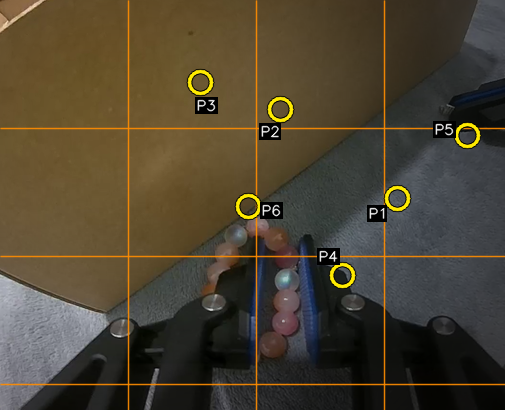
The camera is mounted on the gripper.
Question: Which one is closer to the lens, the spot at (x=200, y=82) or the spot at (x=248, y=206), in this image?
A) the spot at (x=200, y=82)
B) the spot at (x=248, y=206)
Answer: A

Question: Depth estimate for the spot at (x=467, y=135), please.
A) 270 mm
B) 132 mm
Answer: B

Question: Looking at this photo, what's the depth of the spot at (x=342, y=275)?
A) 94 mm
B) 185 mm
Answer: A

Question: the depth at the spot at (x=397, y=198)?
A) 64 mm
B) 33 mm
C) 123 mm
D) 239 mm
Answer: C

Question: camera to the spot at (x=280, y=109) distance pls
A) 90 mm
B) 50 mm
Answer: A

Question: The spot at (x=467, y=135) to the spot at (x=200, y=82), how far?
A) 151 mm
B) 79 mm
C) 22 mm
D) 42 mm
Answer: A

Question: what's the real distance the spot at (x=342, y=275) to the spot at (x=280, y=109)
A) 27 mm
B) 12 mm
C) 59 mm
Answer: C

